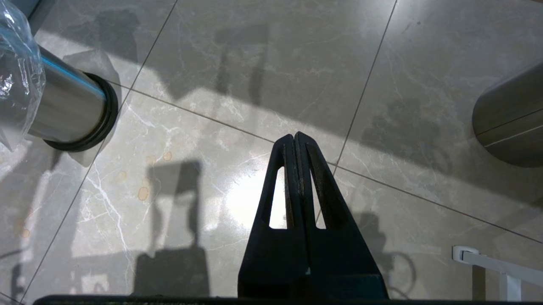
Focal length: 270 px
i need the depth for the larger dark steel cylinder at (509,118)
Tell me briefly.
Around 548 mm.
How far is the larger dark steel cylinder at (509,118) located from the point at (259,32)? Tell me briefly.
Approximately 608 mm.
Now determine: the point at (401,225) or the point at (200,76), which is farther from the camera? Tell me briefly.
It would be the point at (200,76).
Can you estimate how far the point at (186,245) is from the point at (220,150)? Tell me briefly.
Somewhere around 242 mm.
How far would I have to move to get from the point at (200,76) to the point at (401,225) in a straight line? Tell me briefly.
About 617 mm.
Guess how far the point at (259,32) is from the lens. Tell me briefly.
732 mm.
